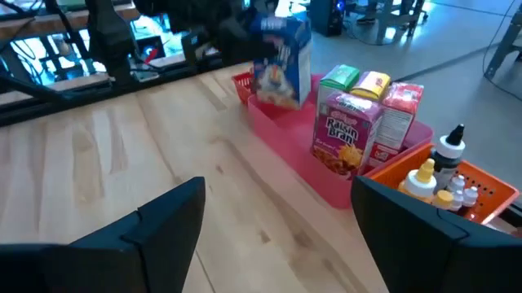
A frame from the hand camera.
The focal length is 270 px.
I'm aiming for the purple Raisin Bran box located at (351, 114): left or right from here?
right
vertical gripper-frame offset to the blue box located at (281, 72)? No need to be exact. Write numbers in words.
up by two centimetres
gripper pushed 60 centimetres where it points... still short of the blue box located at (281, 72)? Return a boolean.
false
